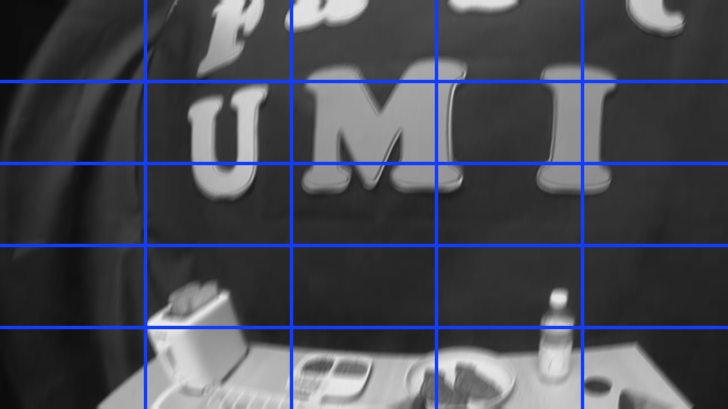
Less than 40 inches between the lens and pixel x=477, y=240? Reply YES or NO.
YES

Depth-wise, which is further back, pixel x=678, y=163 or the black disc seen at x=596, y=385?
pixel x=678, y=163

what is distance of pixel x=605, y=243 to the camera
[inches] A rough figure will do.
about 25 inches

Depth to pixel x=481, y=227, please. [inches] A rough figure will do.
about 28 inches

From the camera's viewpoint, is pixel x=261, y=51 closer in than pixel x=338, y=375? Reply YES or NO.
NO

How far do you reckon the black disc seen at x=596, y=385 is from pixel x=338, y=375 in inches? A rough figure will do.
about 19 inches

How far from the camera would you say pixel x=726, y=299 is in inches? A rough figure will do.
about 20 inches

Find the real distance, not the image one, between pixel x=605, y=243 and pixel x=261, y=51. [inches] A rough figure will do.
about 37 inches

